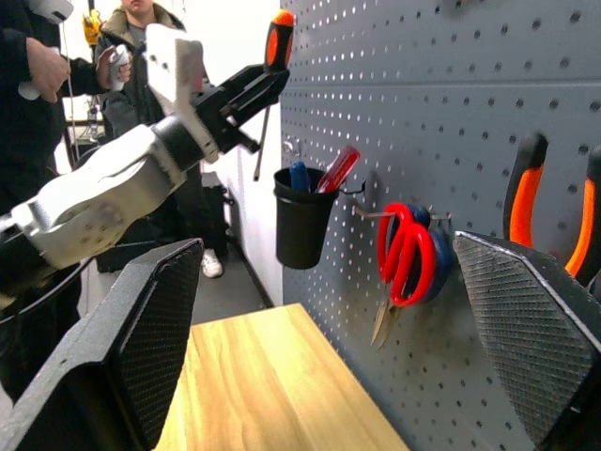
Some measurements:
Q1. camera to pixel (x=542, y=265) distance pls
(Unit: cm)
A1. Close to 7.4 cm.

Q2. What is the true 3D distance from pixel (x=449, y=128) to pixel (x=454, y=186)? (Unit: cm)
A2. Somewhere around 4.9 cm.

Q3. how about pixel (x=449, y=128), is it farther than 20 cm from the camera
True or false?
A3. true

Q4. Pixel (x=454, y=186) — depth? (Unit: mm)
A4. I'd estimate 315 mm.

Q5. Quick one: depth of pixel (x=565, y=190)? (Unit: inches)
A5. It's 9.0 in away.

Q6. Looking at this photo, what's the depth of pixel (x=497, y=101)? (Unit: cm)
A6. Depth: 26.5 cm.

